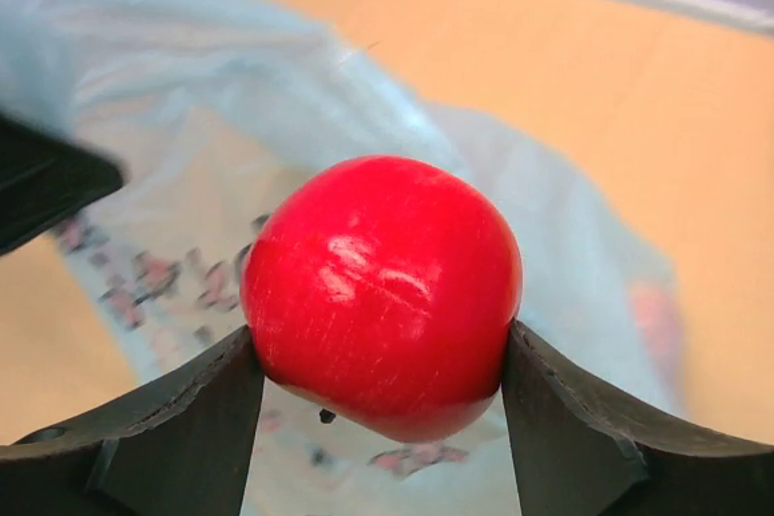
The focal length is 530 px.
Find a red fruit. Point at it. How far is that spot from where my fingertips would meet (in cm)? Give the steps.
Where the fingertips would meet: at (383, 336), depth ≈ 14.9 cm
Red fruit: at (381, 290), depth ≈ 11.7 cm
Forward = object depth - fingertip depth = 11.7 - 14.9 = -3.2 cm
Right of the fingertips ≈ 0.1 cm
Down from the fingertips ≈ -1.4 cm
Total distance = √(forward² + right² + down²) = √((-3.2)² + 0.1² + (-1.4)²) = 3.5 cm
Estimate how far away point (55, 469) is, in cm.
5.7
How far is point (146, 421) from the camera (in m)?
0.08
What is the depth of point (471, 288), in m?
0.12
